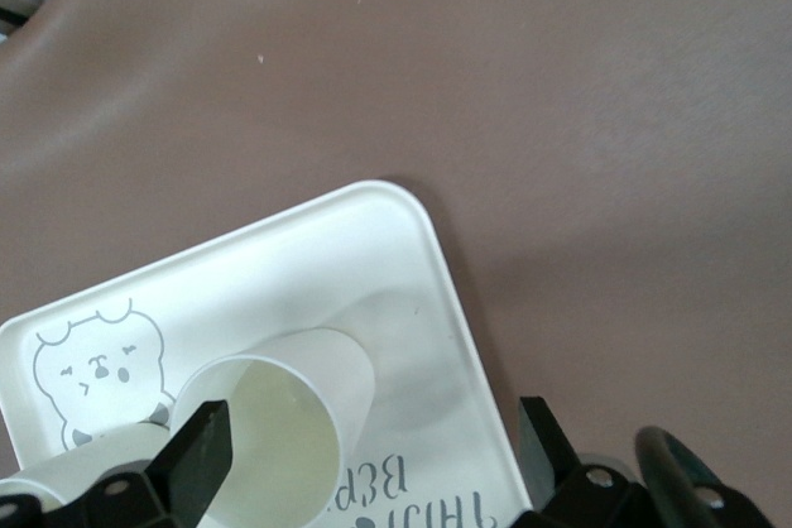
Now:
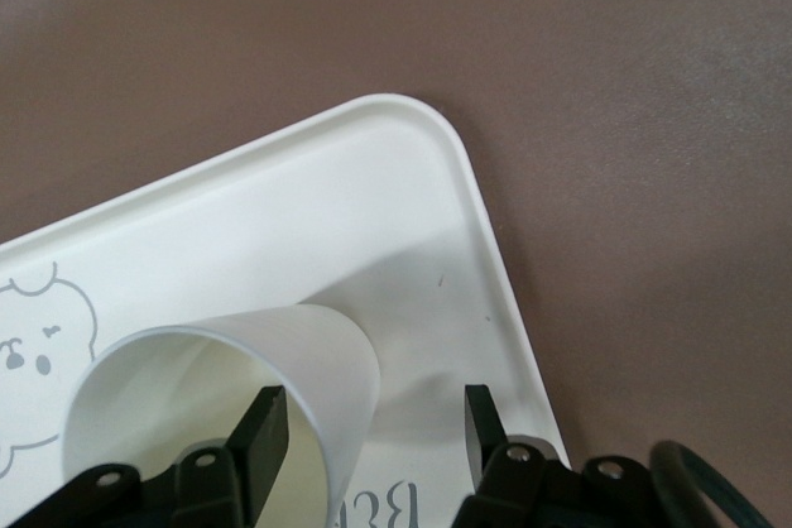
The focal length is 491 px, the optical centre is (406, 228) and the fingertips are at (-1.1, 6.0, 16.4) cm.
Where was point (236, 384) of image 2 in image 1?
[273, 386]
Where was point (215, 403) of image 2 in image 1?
[260, 398]
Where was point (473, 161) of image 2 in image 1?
[435, 226]
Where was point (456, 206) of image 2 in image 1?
[425, 258]
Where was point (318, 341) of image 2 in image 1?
[329, 358]
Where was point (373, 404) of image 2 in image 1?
[370, 399]
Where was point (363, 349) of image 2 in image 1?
[362, 360]
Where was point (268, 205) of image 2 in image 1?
[288, 257]
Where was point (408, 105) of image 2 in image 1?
[389, 188]
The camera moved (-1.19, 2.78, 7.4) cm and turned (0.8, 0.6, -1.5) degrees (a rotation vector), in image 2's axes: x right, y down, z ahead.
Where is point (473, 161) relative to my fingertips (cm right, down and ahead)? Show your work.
Match in image 1: (435, 226)
Lens distortion: small
Without the rotation = (435, 226) rotated by (-0.8, -0.6, 1.5) degrees = (430, 234)
Disparity in y = 234 − 161 = 73 px
Pixels from centre = 234 − 228 = 6 px
Depth = (focal length × move down − pixels from centre × move ahead) / disparity = (491 × 2.78 − 6 × 7.4) / 73 = (1364.98 − 44.4) / 73 = 1320.58 / 73 = 18.1 cm
Right of the camera = (x − centre x) × depth / focal length = (473 − 406) × 18.1 / 491 = 2.5 cm
Down from the camera = (y − centre y) × depth / focal length = (161 − 228) × 18.1 / 491 = -2.5 cm
From the fingertips = (right, down, depth) − fingertips = (2.5, -2.5, 18.1) − (-1.1, 6.0, 16.4) = (3.6, -8.5, 1.7) cm
Would the fingertips close on that exact spot? no
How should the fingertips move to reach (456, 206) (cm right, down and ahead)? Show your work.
Match in image 1: (425, 258)
Lens distortion: small
Without the rotation = (425, 258) rotated by (-0.8, -0.6, 1.5) degrees = (419, 265)
Disparity in y = 265 − 206 = 59 px
Pixels from centre = 265 − 228 = 37 px
Depth = (focal length × move down − pixels from centre × move ahead) / disparity = (491 × 2.78 − 37 × 7.4) / 59 = (1364.98 − 273.8) / 59 = 1091.18 / 59 = 18.5 cm
Right of the camera = (x − centre x) × depth / focal length = (456 − 406) × 18.5 / 491 = 1.9 cm
Down from the camera = (y − centre y) × depth / focal length = (206 − 228) × 18.5 / 491 = -0.8 cm
From the fingertips = (right, down, depth) − fingertips = (1.9, -0.8, 18.5) − (-1.1, 6.0, 16.4) = (3.0, -6.8, 2.1) cm
Would the fingertips close on that exact spot? no
